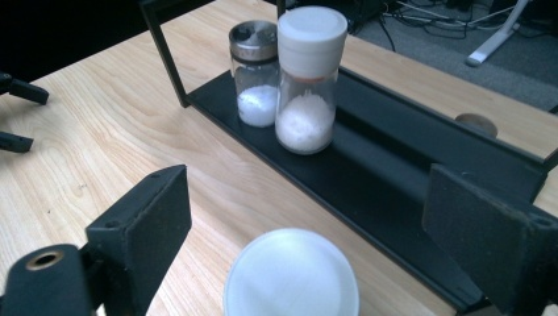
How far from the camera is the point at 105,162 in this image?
33.7 centimetres

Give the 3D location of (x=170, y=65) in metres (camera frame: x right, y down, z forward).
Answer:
(-0.130, -0.112, 0.341)

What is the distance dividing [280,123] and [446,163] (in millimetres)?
183

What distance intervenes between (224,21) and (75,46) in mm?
1073

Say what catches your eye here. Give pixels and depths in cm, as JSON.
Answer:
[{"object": "white lid", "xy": [292, 277], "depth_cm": 12.0}]

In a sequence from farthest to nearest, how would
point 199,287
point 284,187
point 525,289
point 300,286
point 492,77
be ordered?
point 492,77 → point 284,187 → point 199,287 → point 300,286 → point 525,289

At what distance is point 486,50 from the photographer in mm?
1554

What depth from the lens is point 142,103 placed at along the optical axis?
401 millimetres

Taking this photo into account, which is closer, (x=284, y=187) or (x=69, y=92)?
(x=284, y=187)

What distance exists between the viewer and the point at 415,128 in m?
0.340

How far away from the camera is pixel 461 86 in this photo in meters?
0.408

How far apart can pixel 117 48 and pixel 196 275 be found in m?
0.436

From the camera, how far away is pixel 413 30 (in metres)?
1.785

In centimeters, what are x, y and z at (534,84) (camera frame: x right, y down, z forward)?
(127.6, -36.9, 142.0)

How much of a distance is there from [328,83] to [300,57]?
1.64 inches

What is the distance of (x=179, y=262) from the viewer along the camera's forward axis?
26.1 centimetres

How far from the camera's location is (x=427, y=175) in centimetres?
29.7

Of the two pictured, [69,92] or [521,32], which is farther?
[521,32]
